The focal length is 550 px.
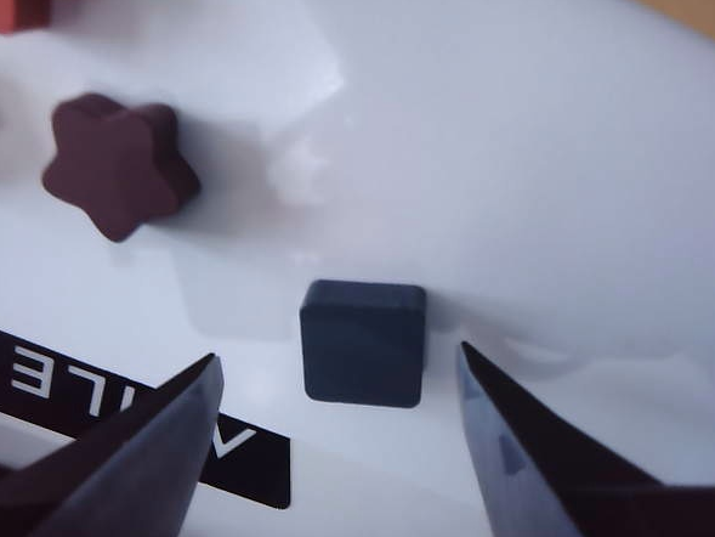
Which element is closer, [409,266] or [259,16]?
[259,16]

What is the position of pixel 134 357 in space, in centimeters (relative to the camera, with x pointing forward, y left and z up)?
(16.3, 6.5, -2.6)

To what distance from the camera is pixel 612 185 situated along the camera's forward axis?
128 millimetres

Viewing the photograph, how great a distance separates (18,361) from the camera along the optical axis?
0.22 metres

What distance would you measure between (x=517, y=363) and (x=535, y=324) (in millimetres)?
13

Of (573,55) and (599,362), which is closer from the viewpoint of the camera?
(573,55)

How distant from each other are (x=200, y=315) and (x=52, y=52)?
2.81 inches

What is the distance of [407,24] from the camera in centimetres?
11.3

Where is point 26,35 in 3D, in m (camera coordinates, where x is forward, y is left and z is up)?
(0.117, 0.069, 0.049)

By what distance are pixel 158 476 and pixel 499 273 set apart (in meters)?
0.09

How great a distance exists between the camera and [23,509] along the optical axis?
0.07 meters

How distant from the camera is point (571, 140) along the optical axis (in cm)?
12.3

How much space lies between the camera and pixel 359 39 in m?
0.11

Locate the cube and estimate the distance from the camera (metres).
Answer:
(363, 342), 0.134 metres

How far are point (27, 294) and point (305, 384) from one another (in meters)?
0.08

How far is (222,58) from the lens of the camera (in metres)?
0.12

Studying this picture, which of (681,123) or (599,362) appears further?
(599,362)

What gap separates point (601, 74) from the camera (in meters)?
0.12
